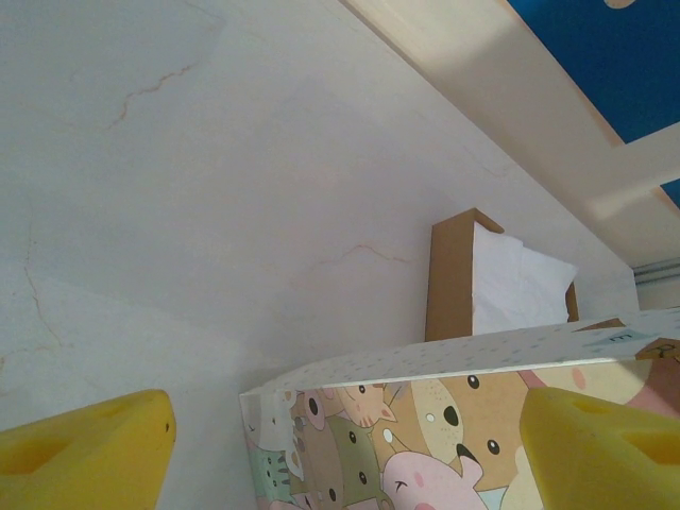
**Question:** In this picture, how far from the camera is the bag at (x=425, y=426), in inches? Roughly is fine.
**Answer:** About 6 inches

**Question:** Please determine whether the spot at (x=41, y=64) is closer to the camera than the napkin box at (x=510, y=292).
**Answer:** Yep

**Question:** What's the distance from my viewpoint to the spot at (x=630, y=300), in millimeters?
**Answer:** About 804 millimeters

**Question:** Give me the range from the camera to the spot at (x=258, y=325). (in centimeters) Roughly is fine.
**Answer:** About 31 centimeters

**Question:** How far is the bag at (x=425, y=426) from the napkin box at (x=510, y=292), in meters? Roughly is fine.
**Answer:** About 0.33 meters

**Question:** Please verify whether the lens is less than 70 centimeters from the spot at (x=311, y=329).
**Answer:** Yep

